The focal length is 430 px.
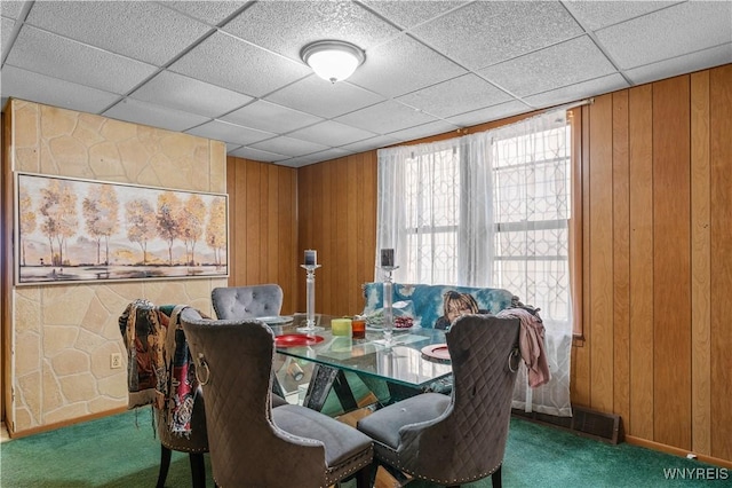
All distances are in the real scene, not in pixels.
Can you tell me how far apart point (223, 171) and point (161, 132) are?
0.66 metres

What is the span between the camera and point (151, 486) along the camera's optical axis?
2.35 meters

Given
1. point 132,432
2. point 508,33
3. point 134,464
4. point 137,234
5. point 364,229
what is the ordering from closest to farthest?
point 508,33
point 134,464
point 132,432
point 137,234
point 364,229

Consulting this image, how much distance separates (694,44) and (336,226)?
11.5ft

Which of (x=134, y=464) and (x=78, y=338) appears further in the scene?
(x=78, y=338)

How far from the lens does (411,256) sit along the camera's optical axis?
165 inches

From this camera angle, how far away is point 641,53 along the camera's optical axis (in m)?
2.39

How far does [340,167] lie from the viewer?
496 centimetres

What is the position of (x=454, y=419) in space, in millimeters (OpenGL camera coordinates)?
(344, -682, -1679)

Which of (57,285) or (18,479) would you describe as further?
(57,285)

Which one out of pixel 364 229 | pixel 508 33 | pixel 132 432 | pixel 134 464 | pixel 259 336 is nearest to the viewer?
pixel 259 336

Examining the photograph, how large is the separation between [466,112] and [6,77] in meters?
3.10

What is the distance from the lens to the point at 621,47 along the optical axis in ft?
7.62

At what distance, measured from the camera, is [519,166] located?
3406 millimetres

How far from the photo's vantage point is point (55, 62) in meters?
2.47

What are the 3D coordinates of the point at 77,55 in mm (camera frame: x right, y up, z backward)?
(-1593, 1038, -2385)

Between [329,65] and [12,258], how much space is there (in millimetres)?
2648

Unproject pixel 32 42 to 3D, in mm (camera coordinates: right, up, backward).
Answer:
(-1724, 1038, -2236)

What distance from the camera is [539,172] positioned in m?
3.30

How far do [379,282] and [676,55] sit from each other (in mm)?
2730

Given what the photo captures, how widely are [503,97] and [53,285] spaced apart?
357 centimetres

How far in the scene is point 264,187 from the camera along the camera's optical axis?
5.14m
